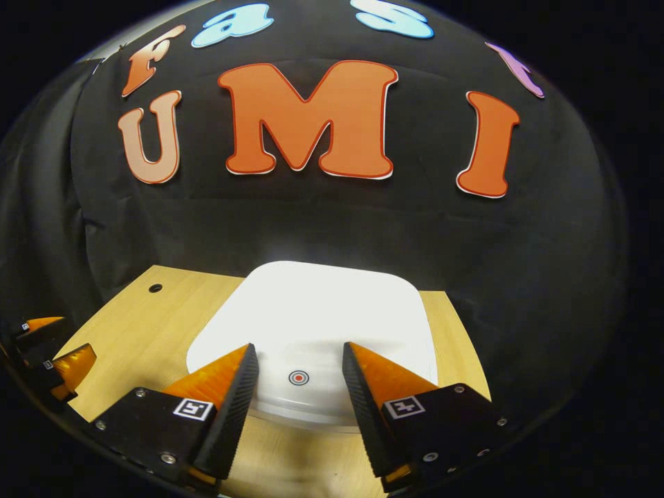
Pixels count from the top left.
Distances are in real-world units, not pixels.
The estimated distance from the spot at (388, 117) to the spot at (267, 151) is 25 cm.
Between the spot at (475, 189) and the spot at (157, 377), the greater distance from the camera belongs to the spot at (475, 189).
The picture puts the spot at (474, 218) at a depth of 47 cm.
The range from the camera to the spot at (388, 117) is 34 cm.
